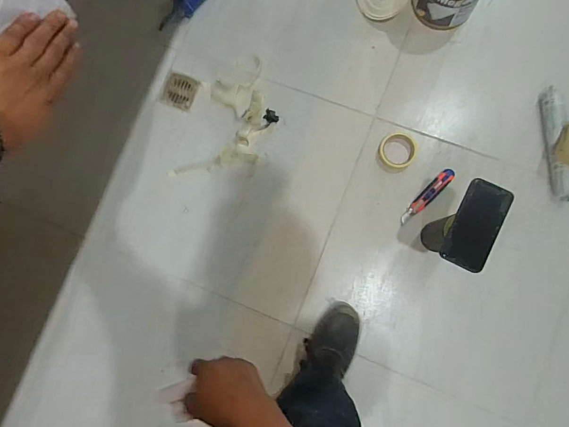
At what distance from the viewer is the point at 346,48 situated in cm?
97.7

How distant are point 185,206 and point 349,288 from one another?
50.5 centimetres

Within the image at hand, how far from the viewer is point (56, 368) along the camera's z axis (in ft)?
3.416

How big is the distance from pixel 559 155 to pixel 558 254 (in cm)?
26.3

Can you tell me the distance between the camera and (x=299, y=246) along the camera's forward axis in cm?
97.6

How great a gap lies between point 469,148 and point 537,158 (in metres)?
0.163

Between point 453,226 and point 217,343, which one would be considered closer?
point 453,226

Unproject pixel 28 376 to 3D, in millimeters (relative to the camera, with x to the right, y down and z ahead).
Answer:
(-718, 458, 1035)

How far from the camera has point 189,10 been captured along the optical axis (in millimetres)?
1067

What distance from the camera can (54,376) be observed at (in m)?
1.040

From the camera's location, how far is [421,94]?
3.254 ft

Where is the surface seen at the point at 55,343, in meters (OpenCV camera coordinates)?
(-0.649, 0.368, 1.040)

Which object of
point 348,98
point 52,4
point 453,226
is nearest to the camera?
point 52,4

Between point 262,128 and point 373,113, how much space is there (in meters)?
0.308

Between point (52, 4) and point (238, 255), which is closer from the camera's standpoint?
point (52, 4)

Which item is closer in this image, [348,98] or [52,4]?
[52,4]

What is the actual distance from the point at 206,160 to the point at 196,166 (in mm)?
33

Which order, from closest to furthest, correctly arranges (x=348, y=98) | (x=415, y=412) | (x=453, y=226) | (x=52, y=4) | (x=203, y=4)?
(x=52, y=4), (x=453, y=226), (x=415, y=412), (x=348, y=98), (x=203, y=4)

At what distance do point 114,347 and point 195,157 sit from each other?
0.578 m

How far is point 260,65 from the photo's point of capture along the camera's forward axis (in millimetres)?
1025

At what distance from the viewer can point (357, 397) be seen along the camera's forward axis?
2.865ft

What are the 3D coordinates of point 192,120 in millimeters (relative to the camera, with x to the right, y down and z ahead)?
(-264, -270, 1049)

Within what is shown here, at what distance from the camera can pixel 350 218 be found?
961mm
